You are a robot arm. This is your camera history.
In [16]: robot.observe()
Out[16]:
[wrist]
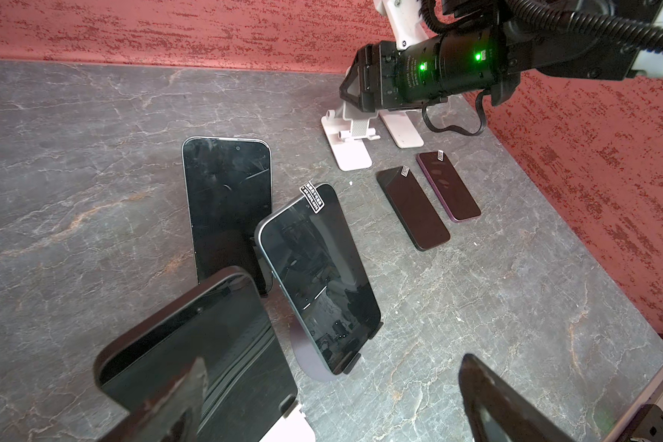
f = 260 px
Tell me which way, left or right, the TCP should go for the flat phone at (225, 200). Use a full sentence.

Aligning the TCP with the flat phone at (225, 200) requires a shift to the left.

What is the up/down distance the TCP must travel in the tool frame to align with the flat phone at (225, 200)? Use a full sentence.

In the gripper frame, the vertical correction needed to align with the flat phone at (225, 200) is 0.4 centimetres up.

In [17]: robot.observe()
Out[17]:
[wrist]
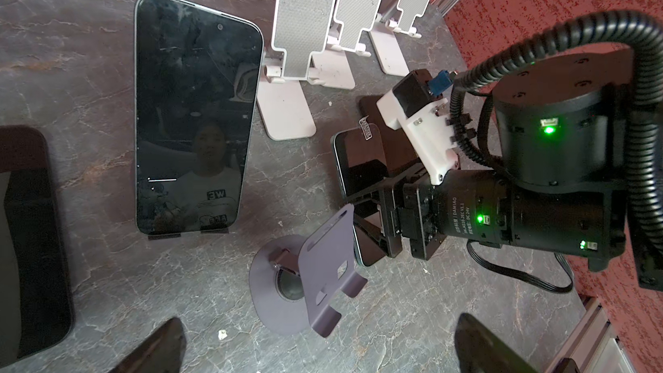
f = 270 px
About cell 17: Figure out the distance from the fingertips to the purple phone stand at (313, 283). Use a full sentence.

The distance from the fingertips to the purple phone stand at (313, 283) is 10.0 centimetres.

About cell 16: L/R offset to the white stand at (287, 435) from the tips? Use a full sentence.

Lining my fingers up with the white stand at (287, 435) takes a sideways move of 4.2 centimetres left.

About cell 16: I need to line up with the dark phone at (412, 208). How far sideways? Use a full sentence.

Taken left-right from the claw, the dark phone at (412, 208) is located 13.8 centimetres right.

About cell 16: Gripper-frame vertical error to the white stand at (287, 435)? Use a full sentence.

According to the wrist camera, the white stand at (287, 435) sits relative to the claw's center line at 18.7 centimetres down.

